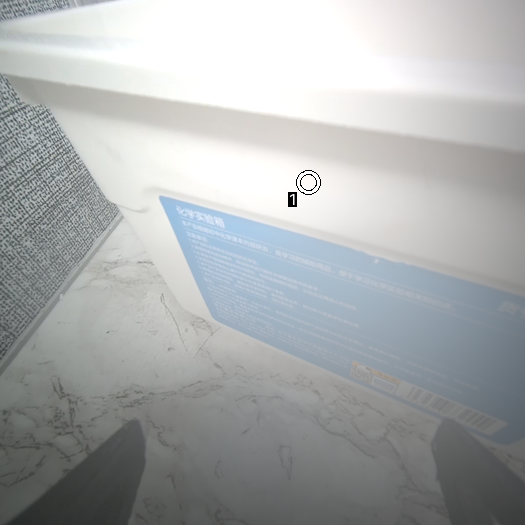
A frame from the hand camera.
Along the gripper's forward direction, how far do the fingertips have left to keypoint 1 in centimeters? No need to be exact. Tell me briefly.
Around 4cm to go.
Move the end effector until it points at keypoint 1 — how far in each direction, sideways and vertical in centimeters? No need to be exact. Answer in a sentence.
Correction is 1cm right and 7cm up.
